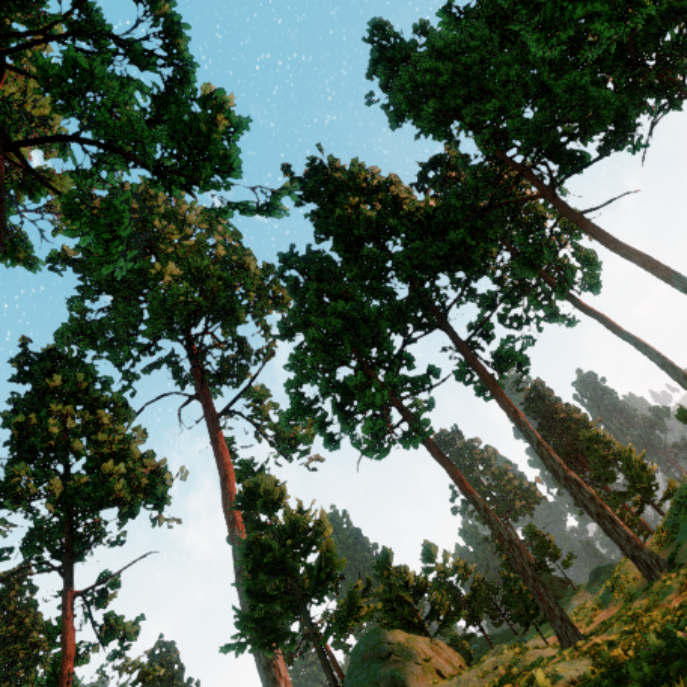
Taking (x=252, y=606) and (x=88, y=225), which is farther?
(x=252, y=606)

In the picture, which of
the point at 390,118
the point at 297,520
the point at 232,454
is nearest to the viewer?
the point at 390,118

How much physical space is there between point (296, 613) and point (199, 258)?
27007 mm

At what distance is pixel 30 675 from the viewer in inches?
2102

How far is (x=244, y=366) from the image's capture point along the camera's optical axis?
53.5m

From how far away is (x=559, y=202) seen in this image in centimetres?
2062

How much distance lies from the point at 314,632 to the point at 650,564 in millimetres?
17704

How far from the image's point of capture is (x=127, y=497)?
27507 mm

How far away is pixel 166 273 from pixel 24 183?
701 inches

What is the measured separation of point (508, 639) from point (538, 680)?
4489 cm

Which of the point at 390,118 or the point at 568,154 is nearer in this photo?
the point at 568,154

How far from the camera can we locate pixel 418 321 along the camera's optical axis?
99.0ft

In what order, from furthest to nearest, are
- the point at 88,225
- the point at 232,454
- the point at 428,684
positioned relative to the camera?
the point at 232,454 > the point at 428,684 > the point at 88,225

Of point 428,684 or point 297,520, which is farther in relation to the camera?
point 297,520

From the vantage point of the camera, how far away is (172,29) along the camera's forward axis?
41.1 ft

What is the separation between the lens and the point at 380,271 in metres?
24.5

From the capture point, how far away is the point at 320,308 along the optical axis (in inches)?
1065

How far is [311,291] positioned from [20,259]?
1335cm

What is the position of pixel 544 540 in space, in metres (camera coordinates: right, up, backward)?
(18.24, -17.31, -43.67)

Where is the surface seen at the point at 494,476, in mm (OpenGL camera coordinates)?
(23888, -20207, -75424)

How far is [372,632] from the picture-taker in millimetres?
24530

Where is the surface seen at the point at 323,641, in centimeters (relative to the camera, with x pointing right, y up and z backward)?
(-80, -1464, -2608)

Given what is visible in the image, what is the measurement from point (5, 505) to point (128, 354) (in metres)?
14.6
